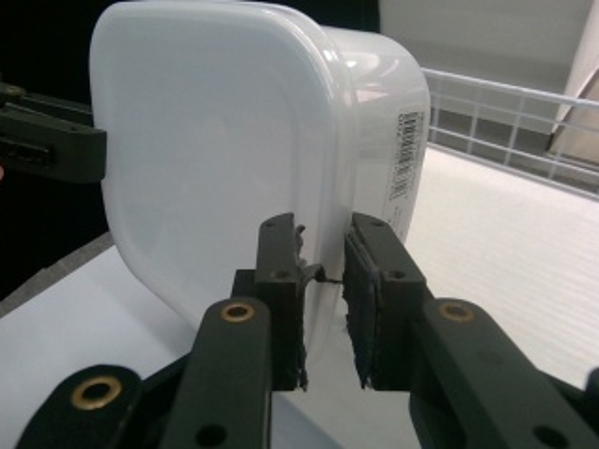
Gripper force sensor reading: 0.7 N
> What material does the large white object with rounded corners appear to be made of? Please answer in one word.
Plastic
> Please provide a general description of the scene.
A white, round-cornered container with a barcode on its side is tilted upright near the dark jaws of a gripper in the foreground. Another dark gripper-like part touches the container from the left. Pale surfaces lie beneath it, and a white wire grid stands in the background on the right.
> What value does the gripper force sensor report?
0.7 N
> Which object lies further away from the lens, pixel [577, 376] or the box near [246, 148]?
pixel [577, 376]
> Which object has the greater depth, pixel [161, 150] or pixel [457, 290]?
pixel [457, 290]
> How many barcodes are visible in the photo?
One barcode.
